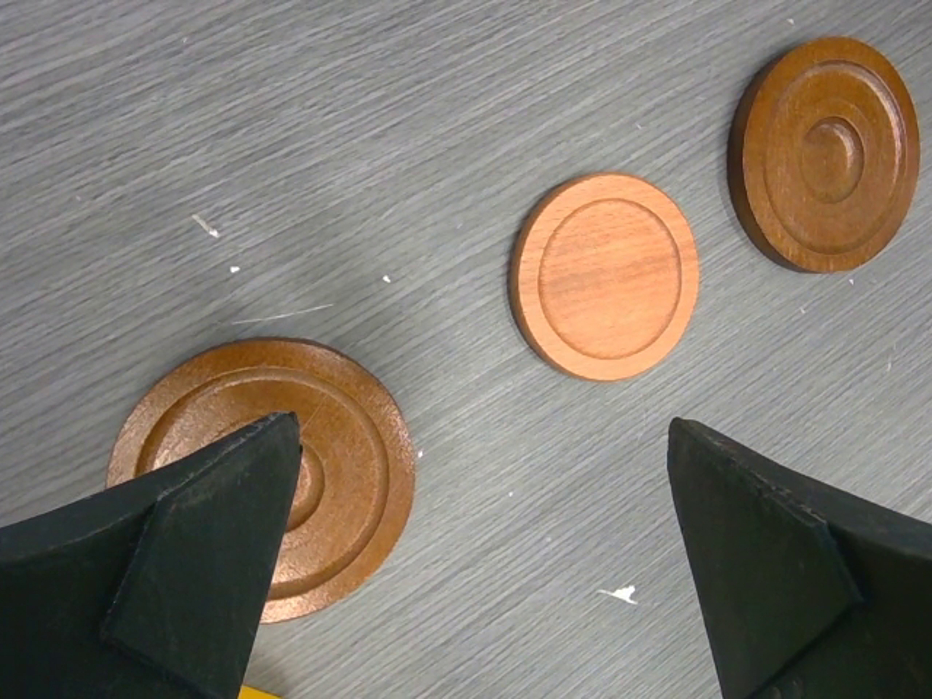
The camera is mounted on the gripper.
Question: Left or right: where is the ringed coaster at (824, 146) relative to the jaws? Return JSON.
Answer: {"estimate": "right"}

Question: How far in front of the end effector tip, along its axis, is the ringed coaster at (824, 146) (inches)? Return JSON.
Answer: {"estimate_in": 7.3}

